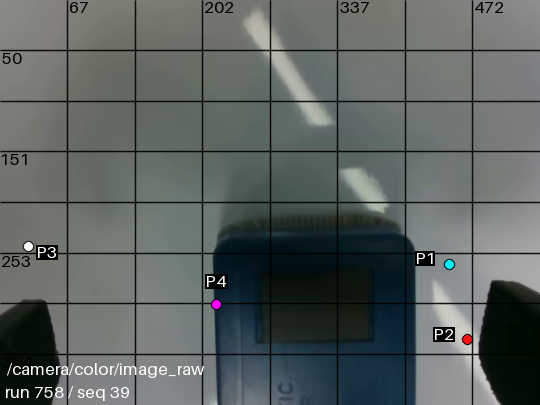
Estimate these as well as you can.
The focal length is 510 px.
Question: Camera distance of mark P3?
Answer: 15.2 centimeters.

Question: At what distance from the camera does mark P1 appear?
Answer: 15.1 centimeters.

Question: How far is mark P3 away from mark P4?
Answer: 6.2 centimeters.

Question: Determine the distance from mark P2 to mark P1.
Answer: 2.3 centimeters.

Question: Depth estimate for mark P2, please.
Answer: 15.2 centimeters.

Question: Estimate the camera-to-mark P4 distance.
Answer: 13.3 centimeters.

